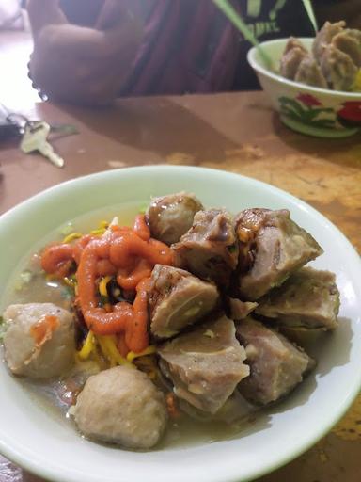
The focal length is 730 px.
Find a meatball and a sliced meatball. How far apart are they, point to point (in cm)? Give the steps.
Meatball: pixel (121, 409), depth ≈ 29.2 cm
Sliced meatball: pixel (205, 364), depth ≈ 29.2 cm
Offset across the image ≈ 3.8 cm
Depth offset = 29.2 − 29.2 = 0.0 cm
Straight-line distance = √(offset across the image² + depth offset²) = √(3.8² + 0.0²) = 3.8 cm
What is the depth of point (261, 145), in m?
0.520
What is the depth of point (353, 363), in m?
0.300
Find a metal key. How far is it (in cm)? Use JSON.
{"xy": [39, 142], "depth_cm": 50.3}
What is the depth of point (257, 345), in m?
0.301
